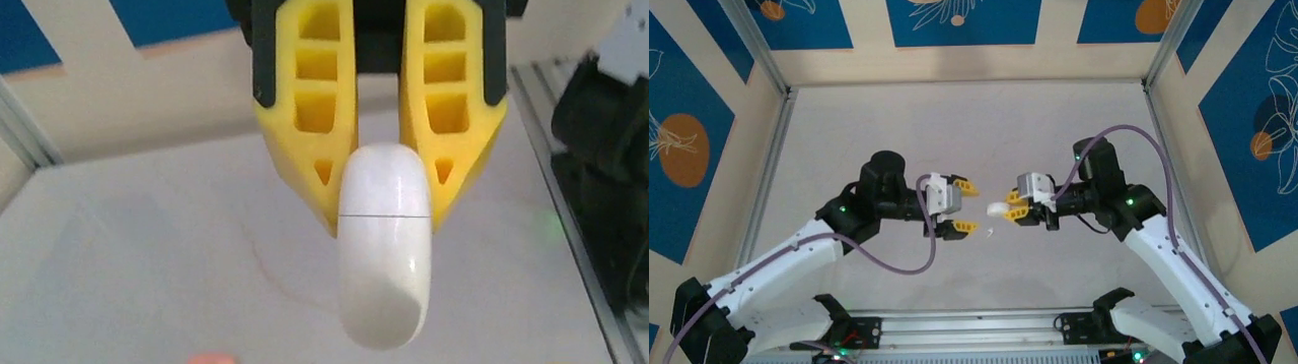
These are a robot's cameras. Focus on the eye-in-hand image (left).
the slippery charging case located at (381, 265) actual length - 4.5 centimetres.
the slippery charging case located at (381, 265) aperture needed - 1.9 centimetres.
